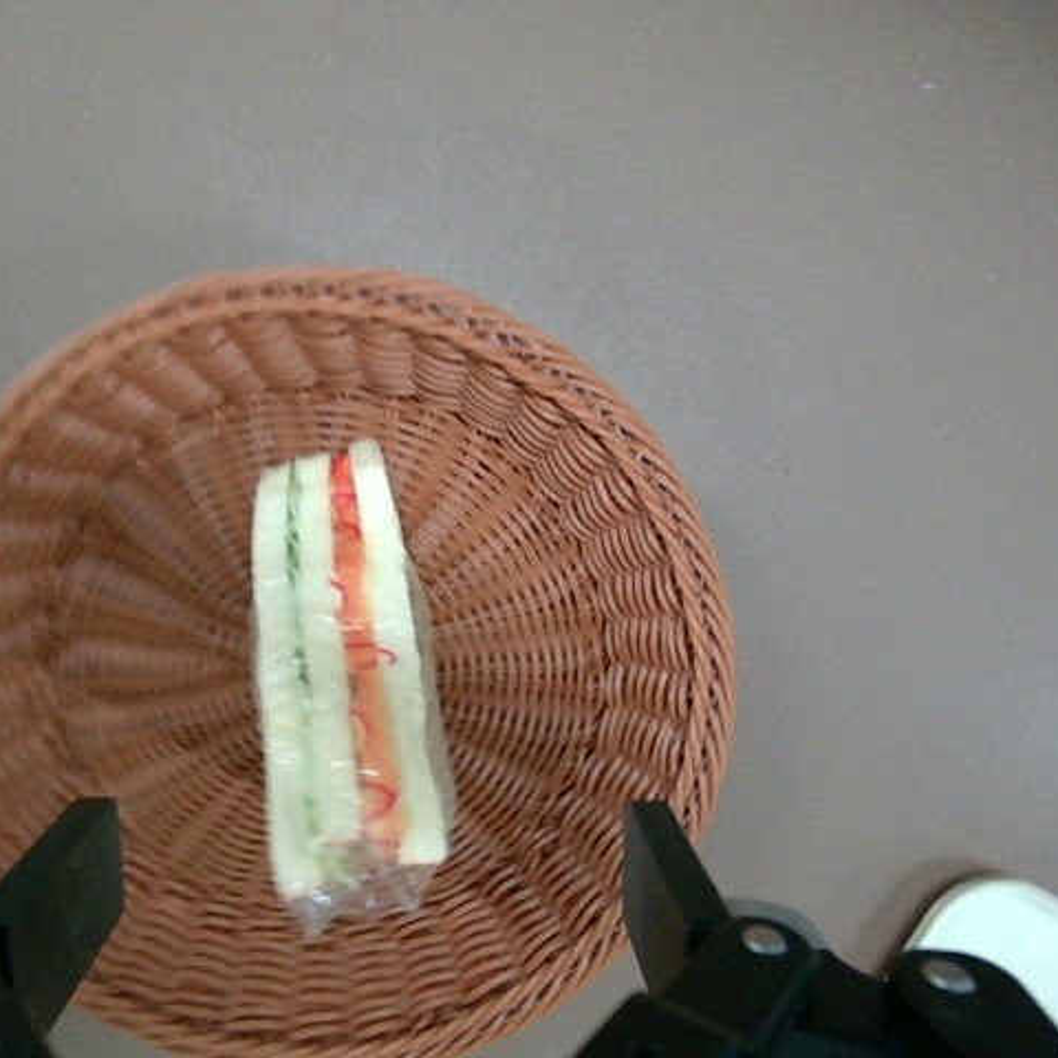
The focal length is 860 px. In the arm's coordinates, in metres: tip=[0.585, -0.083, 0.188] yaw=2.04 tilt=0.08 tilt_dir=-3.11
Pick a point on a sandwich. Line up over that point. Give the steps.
Sandwich: at (347, 662)
Spot straight below the gripper: (389, 683)
Offset right in the image ≈ -0.013 m
Offset up in the image ≈ 0.007 m
Image right, in the arm's axes = (cos(yaw), sin(yaw)) = (cos(2.04), sin(2.04)) = (-0.452, 0.892)
Image up, in the arm's axes = (-sin(yaw), cos(yaw)) = (-0.892, -0.452)
Move = offset right * image right + offset up * image up = -0.013 * (-0.452, 0.892) + 0.007 * (-0.892, -0.452) = (0.000, -0.015) m
Goal = tip + move = (0.585, -0.083) + (0.000, -0.015) = (0.585, -0.098) m
Distance to move = sqrt(0.000^2 + (-0.015)^2) = 0.015 m
Lined up to begin with (within 0.02 m)? 0.015 < 0.02, so yes
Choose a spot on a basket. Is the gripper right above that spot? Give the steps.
Basket: at (613, 552)
Spot straight below the gripper: (389, 683)
Offset right in the image ≈ 0.083 m
Offset up in the image ≈ 0.033 m
Image right, in the arm's axes = (cos(yaw), sin(yaw)) = (cos(2.04), sin(2.04)) = (-0.452, 0.892)
Image up, in the arm's axes = (-sin(yaw), cos(yaw)) = (-0.892, -0.452)
Move = offset right * image right + offset up * image up = 0.083 * (-0.452, 0.892) + 0.033 * (-0.892, -0.452) = (-0.067, 0.059) m
Goal = tip + move = (0.585, -0.083) + (-0.067, 0.059) = (0.518, -0.024) m
Distance to move = sqrt((-0.067)^2 + 0.059^2) = 0.089 m
Lined up (within 0.02 m)? 0.089 >= 0.02, so no
